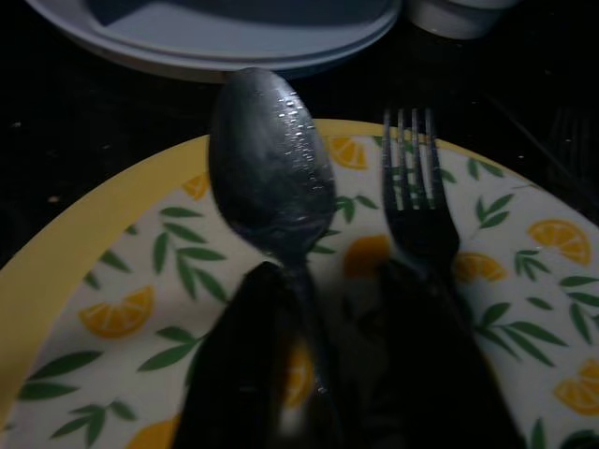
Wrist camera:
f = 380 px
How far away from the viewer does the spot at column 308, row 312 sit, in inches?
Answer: 3.8 inches
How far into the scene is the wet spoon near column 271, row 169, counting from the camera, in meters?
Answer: 0.110 meters
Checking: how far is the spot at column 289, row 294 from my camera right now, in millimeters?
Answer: 99 millimeters
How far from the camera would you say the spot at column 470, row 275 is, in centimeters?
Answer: 12.1 centimeters
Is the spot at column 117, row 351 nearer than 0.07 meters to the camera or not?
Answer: no
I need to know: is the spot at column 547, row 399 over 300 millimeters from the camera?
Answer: no
